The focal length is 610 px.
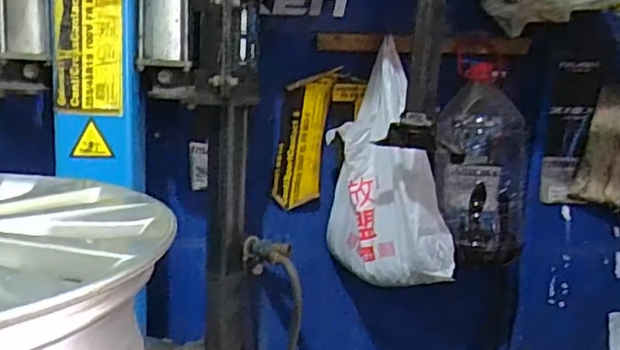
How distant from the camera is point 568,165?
1164mm

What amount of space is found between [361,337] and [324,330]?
7.6 cm

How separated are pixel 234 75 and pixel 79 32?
0.779 ft

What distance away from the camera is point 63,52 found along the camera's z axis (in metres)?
0.915

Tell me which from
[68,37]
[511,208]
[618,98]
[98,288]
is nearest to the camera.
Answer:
[98,288]

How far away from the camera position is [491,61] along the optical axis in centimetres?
108.7

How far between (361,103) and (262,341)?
505 mm

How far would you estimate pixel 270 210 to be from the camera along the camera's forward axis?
116.5cm

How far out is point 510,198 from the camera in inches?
40.26

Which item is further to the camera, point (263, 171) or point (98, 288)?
point (263, 171)

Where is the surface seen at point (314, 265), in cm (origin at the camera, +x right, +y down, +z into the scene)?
(0.8, 17.7, 119.0)

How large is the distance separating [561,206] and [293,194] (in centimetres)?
52.2

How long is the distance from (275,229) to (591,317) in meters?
0.672

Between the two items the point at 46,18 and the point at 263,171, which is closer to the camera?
the point at 46,18

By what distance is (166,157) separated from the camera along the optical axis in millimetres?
1177

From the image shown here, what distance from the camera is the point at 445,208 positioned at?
1.087 meters

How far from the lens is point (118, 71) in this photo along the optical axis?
3.051 feet

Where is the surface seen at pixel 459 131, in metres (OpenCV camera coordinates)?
(0.260, -0.076, 1.059)

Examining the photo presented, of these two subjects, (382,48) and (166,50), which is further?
(382,48)

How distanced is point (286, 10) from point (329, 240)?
1.412 feet

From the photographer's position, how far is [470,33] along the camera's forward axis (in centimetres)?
109.8

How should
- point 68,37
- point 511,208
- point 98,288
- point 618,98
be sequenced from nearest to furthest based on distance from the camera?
point 98,288 < point 68,37 < point 511,208 < point 618,98

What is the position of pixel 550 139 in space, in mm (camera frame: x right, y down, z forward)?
(462, -68, 1169)
